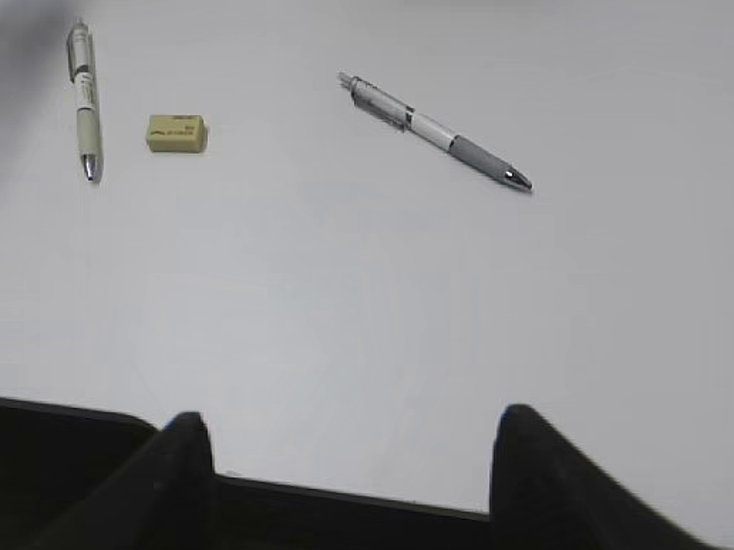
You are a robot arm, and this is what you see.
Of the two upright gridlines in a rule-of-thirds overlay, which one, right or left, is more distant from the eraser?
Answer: right
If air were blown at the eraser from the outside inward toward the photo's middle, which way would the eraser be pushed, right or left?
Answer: right
